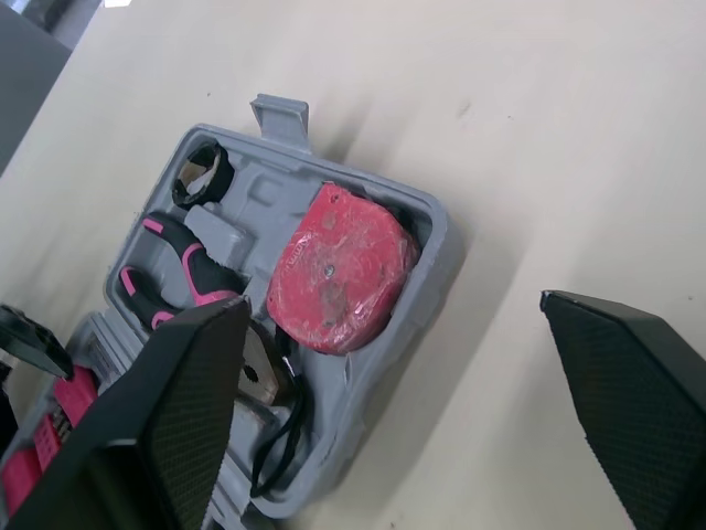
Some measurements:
Q: Need depth of the point at 280,481 from the camera. In centimetres, please.
A: 15.2 cm.
Q: How much distance lies between the point at 194,275 and the point at 280,443, point to point (centimetres)?
A: 9.3 cm.
Q: If I'm looking through this camera, how far away is the point at 301,229 (centimetres)?
A: 17.5 cm.
Q: Compare the depth of the point at 194,275 and the point at 531,399. Which is farther?
A: The point at 194,275.
Q: How far does the camera sit from the point at 280,443 (centimetres)?
A: 16.0 cm.
Q: I'd like the distance from the camera to the point at 161,300. In centimetres, please.
A: 23.8 cm.
Q: I'm wondering how far the point at 161,300 is from the point at 531,399. In centimetres, please.
A: 19.5 cm.
